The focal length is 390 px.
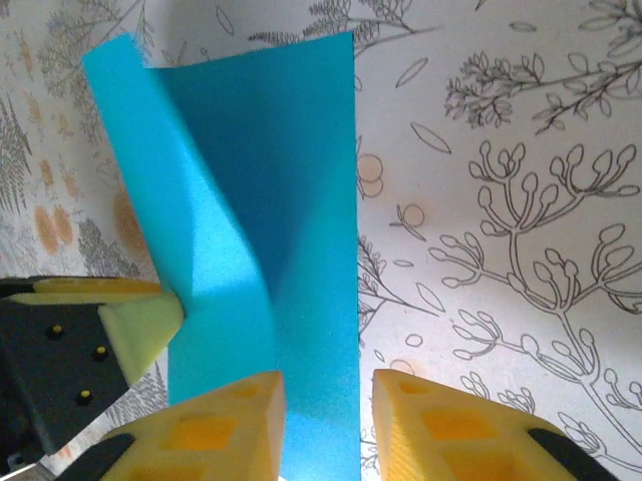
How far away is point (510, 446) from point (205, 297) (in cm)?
14.1

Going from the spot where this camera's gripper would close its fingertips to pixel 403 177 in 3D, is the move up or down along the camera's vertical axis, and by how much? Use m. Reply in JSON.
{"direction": "up", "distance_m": 0.054}

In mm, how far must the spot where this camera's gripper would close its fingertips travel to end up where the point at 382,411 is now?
17

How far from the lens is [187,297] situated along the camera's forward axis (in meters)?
0.18

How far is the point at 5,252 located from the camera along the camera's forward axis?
40.7 centimetres

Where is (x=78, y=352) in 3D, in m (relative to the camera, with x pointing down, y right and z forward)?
(0.042, -0.091, 0.144)

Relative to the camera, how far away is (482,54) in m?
0.10

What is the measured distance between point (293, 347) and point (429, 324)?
0.193ft

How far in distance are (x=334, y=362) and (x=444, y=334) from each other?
48 mm

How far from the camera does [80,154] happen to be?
244mm

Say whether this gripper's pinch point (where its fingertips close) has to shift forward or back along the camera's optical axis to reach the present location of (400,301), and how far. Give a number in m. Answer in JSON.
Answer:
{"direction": "forward", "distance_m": 0.035}

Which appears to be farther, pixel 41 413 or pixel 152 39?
pixel 152 39

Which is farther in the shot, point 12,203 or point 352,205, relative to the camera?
point 12,203

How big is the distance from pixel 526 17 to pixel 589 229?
5.1 centimetres

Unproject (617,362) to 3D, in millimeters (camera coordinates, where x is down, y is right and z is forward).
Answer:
(30, 72, 94)

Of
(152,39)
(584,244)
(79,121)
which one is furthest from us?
(79,121)

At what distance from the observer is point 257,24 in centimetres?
13.5

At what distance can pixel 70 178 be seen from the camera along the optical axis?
0.857 feet

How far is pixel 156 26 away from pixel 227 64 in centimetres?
4.9

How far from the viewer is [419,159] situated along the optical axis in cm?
11.2

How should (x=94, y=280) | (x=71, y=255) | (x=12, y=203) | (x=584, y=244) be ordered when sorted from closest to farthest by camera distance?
(x=584, y=244) < (x=94, y=280) < (x=71, y=255) < (x=12, y=203)

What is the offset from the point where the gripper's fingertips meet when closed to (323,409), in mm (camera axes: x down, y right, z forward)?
(33, -1, 65)

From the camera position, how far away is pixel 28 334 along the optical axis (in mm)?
136

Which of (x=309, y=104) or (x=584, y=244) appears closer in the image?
(x=584, y=244)

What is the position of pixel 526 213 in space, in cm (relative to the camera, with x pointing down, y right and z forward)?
(-0.7, 5.1, 9.9)

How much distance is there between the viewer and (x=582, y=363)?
0.325ft

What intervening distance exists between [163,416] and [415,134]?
0.09m
